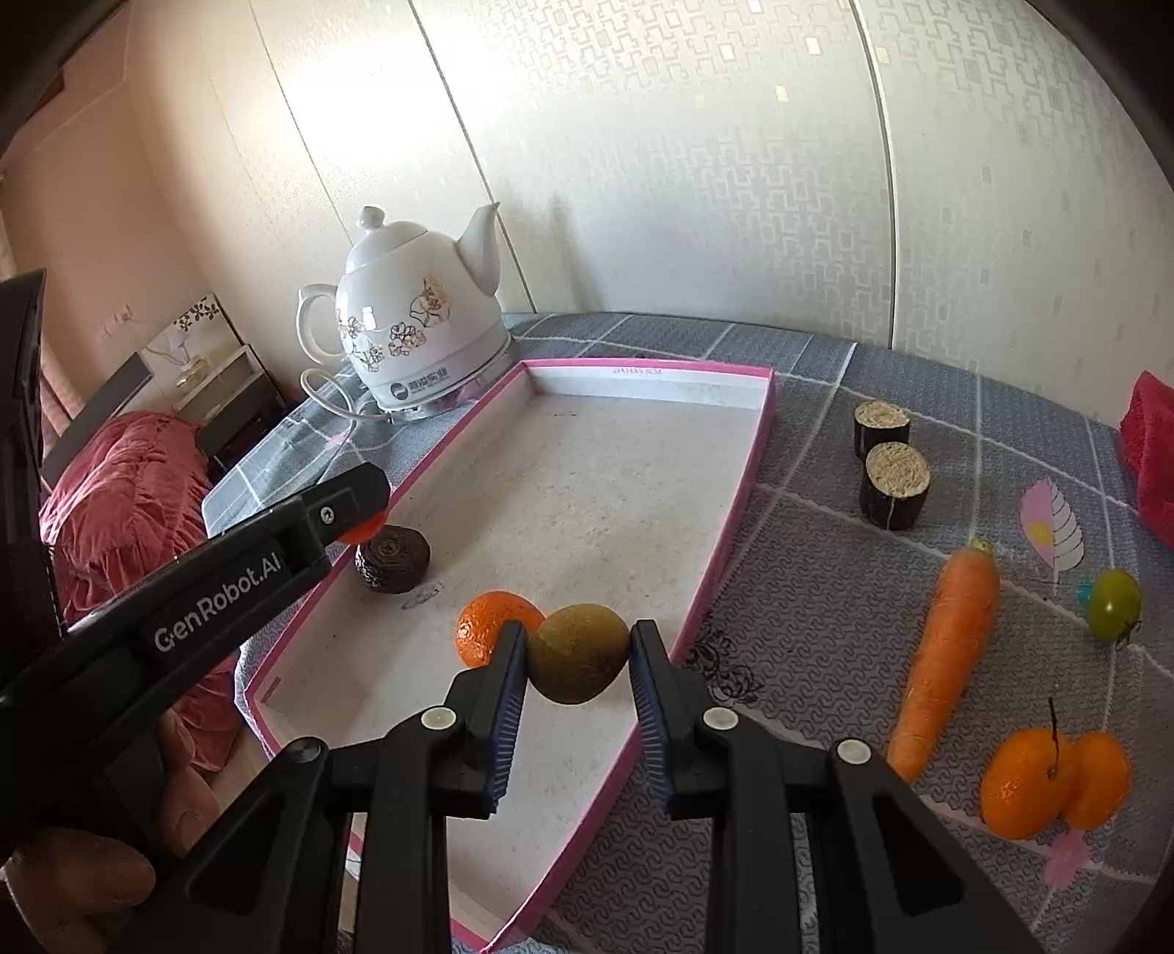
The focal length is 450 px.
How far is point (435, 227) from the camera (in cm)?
47.9
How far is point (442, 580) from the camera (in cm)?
23.6
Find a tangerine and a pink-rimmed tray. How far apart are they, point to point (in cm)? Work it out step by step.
Tangerine: at (478, 624), depth ~ 16.1 cm
Pink-rimmed tray: at (593, 478), depth ~ 25.5 cm
Gap in the image plane ~ 7.6 cm
Depth gap = 25.5 - 16.1 = 9.4 cm
Distance = sqrt(gap in the image plane**2 + depth gap**2) = sqrt(7.6**2 + 9.4**2) = 12.1 cm
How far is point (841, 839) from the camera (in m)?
0.05
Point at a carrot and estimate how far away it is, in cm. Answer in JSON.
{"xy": [935, 674], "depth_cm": 11.0}
